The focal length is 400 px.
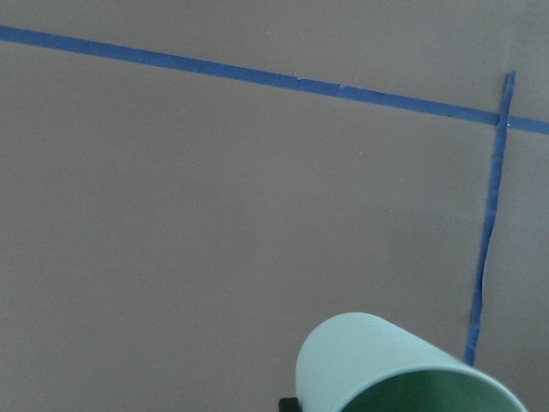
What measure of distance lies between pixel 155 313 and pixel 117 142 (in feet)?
0.41

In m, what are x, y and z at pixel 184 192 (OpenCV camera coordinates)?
(-0.065, -0.011, 0.286)

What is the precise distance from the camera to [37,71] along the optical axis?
27.3 centimetres

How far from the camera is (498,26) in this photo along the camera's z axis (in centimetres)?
31.1

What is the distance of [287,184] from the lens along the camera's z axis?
29.5cm

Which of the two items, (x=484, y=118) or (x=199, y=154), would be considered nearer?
(x=199, y=154)

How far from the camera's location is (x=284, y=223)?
0.29 metres

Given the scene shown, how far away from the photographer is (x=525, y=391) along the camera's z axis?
0.32 meters

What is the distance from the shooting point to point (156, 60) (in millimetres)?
282

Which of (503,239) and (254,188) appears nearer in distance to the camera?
(254,188)

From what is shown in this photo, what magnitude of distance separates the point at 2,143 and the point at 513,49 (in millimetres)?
386

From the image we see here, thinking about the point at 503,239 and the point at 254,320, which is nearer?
the point at 254,320

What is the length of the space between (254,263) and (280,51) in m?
0.16

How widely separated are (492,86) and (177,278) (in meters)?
0.28

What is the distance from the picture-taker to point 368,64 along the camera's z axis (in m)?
0.30

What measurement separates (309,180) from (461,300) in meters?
0.15

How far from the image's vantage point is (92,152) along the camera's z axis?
27.9cm

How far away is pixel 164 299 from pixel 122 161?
102 millimetres

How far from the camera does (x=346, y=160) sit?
0.30 meters

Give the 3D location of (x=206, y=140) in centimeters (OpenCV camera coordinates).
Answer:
(-4.9, -4.9, 28.7)

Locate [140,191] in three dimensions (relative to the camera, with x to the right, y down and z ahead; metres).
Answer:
(-0.095, -0.011, 0.283)
